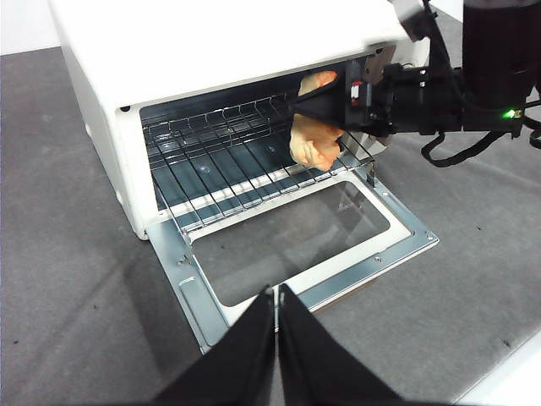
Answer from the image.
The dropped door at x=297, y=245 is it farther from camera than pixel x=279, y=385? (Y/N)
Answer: Y
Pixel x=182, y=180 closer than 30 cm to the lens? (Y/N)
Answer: N
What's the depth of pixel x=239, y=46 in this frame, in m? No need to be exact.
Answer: 0.34 m from the camera.
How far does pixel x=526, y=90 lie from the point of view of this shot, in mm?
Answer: Maybe 293 mm.
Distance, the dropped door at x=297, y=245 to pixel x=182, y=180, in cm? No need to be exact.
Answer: Estimated: 16 cm.
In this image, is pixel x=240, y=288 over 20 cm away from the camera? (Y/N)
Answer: Y
